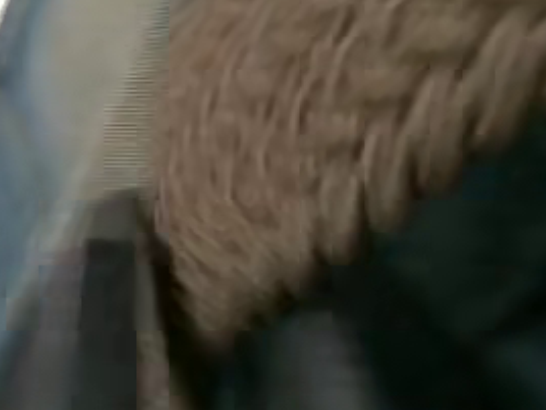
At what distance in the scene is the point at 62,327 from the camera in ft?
0.215

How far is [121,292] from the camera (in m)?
0.066

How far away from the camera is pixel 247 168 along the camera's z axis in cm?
7.1

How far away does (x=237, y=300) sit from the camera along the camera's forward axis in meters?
0.073

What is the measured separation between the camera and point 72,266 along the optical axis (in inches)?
2.67

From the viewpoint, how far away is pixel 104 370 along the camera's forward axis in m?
0.064

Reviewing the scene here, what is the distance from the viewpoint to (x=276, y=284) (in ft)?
0.231

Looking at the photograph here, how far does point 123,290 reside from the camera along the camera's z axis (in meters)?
0.067

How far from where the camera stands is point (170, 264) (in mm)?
78
